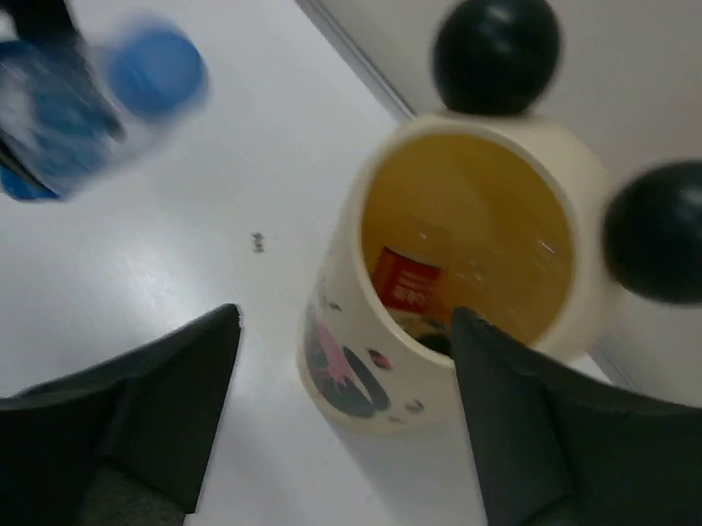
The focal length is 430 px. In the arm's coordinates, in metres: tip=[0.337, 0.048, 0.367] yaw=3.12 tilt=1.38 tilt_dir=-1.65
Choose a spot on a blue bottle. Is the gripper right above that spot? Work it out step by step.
Blue bottle: at (93, 105)
Spot straight below the gripper: (265, 433)
Gap right in the image ≈ -0.115 m
Gap up in the image ≈ 0.104 m
Image right, in the arm's axes = (cos(yaw), sin(yaw)) = (cos(3.12), sin(3.12)) = (-1.000, 0.022)
Image up, in the arm's axes = (-sin(yaw), cos(yaw)) = (-0.022, -1.000)
Move = gap right × image right + gap up × image up = -0.115 × (-1.000, 0.022) + 0.104 × (-0.022, -1.000) = (0.113, -0.107) m
Target = tip + move = (0.337, 0.048) + (0.113, -0.107) = (0.450, -0.059) m
Length of the move = √(0.113² + (-0.107)²) = 0.156 m
Lined up (within 0.02 m)? 0.156 ≥ 0.02, so no
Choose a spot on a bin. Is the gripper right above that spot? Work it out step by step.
Bin: at (342, 287)
Spot straight below the gripper: (265, 433)
Gap right in the image ≈ 0.028 m
Gap up in the image ≈ 0.073 m
Image right, in the arm's axes = (cos(yaw), sin(yaw)) = (cos(3.12), sin(3.12)) = (-1.000, 0.022)
Image up, in the arm's axes = (-sin(yaw), cos(yaw)) = (-0.022, -1.000)
Move = gap right × image right + gap up × image up = 0.028 × (-1.000, 0.022) + 0.073 × (-0.022, -1.000) = (-0.030, -0.072) m
Target = tip + move = (0.337, 0.048) + (-0.030, -0.072) = (0.307, -0.024) m
Length of the move = √((-0.030)² + (-0.072)²) = 0.078 m
Lined up (within 0.02 m)? 0.078 ≥ 0.02, so no
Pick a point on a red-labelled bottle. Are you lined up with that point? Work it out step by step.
Red-labelled bottle: at (408, 282)
Spot straight below the gripper: (265, 433)
Gap right in the image ≈ 0.110 m
Gap up in the image ≈ 0.125 m
Image right, in the arm's axes = (cos(yaw), sin(yaw)) = (cos(3.12), sin(3.12)) = (-1.000, 0.022)
Image up, in the arm's axes = (-sin(yaw), cos(yaw)) = (-0.022, -1.000)
Move = gap right × image right + gap up × image up = 0.110 × (-1.000, 0.022) + 0.125 × (-0.022, -1.000) = (-0.113, -0.123) m
Target = tip + move = (0.337, 0.048) + (-0.113, -0.123) = (0.224, -0.075) m
Length of the move = √((-0.113)² + (-0.123)²) = 0.167 m
Lined up (within 0.02 m)? 0.167 ≥ 0.02, so no
